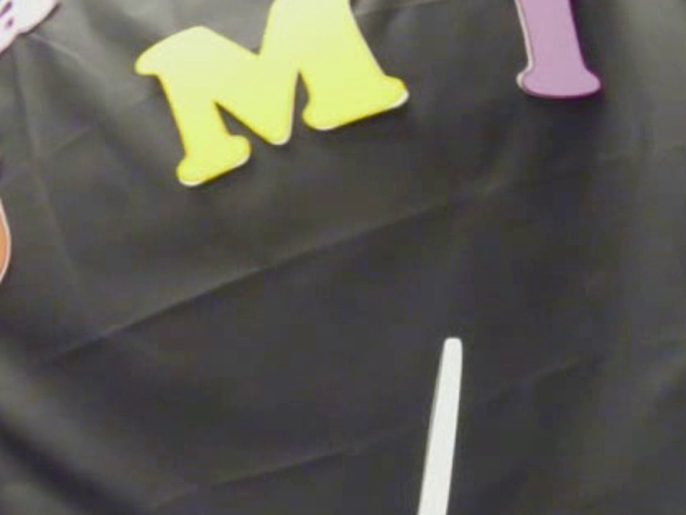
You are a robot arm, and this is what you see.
From the camera, how far is the black cloth wall at x=357, y=341 (centimeters)? Number only.

91.3

How far apart, point to point, are the spot at x=285, y=242 and the black cloth wall at x=357, y=341 (centimeters)? Number only.

23.4

Estimate the camera's range to the spot at x=341, y=219. In centimeters, please. Number only.

89.1

